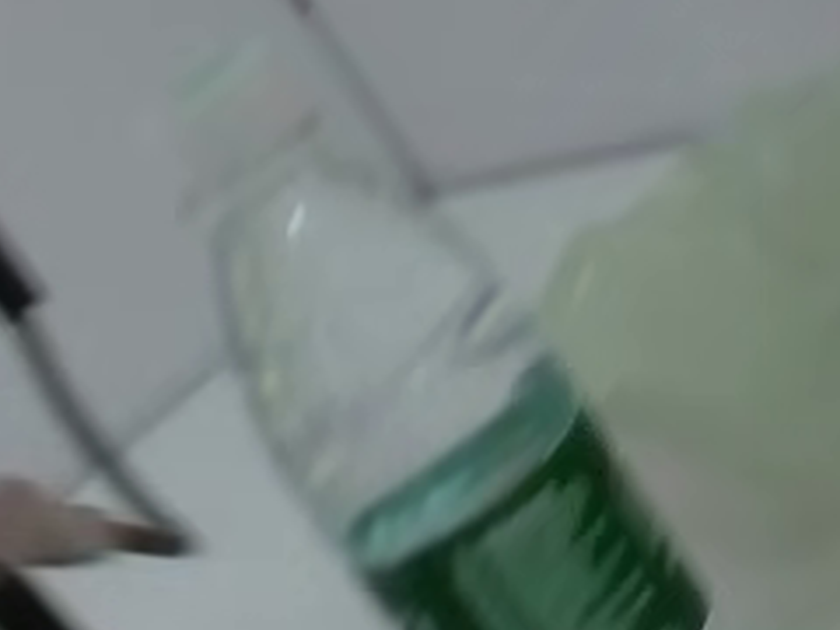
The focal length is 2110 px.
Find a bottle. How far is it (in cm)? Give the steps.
Location: (421, 418)
Edges: (327, 528), (559, 365)
Apparent span = √((559 - 327)² + (528 - 365)²) = 284 px
Real span ≈ 5.7 cm
Depth = focal length × real span / apparent span = 2110 × 5.7 / 284 = 42.3 cm
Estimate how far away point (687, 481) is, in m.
0.563
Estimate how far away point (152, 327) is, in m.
0.973
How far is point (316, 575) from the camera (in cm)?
68.0
